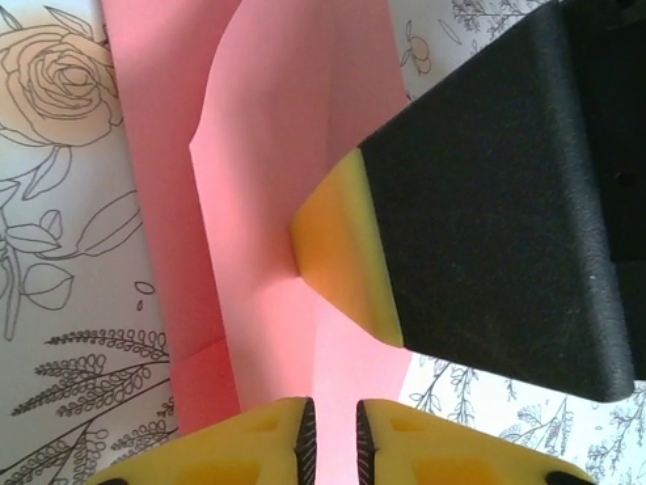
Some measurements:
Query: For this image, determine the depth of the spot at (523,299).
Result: Somewhere near 0.073m.
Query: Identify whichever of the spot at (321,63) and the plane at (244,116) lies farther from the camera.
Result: The spot at (321,63) is further.
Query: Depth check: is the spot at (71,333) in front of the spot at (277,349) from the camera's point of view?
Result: Yes
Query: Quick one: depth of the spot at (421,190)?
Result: It's 0.078m away.
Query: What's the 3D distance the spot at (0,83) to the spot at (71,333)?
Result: Estimated: 0.051m.
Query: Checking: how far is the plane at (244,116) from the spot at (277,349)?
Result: Best guess: 0.058m.
